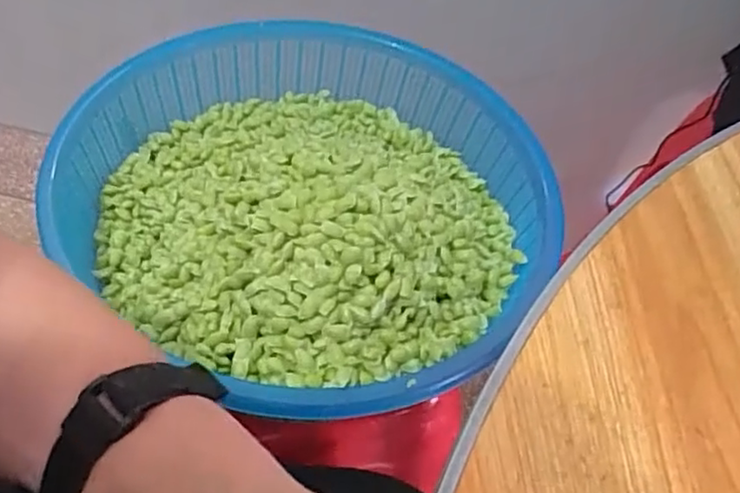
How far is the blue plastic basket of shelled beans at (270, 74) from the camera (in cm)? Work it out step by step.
Endpoints: (36, 220), (563, 220)
Physical size ≈ 45.6 cm
Size in pixels = 563 − 36 = 527 px
Focal length ≈ 680 px
Depth = focal length × physical size / size in pixels = 680 × 45.6 / 527 = 58.8 cm
